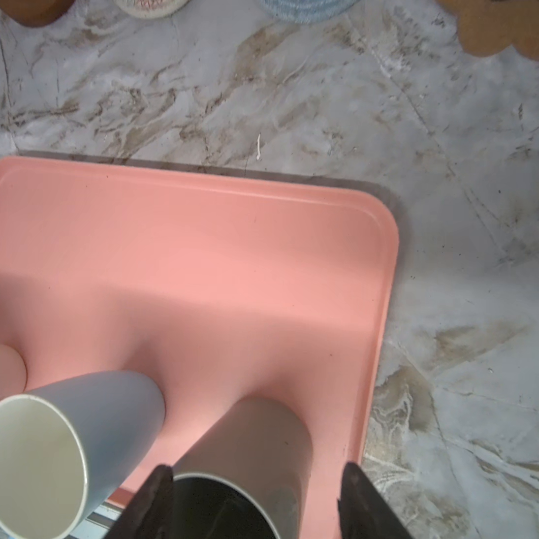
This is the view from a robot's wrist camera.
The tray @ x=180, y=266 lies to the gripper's left.
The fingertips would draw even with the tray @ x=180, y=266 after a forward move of 0.199 m.
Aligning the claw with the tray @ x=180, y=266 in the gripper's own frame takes 0.062 m left and 0.021 m down.
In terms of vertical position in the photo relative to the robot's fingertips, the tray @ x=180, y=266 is further up.
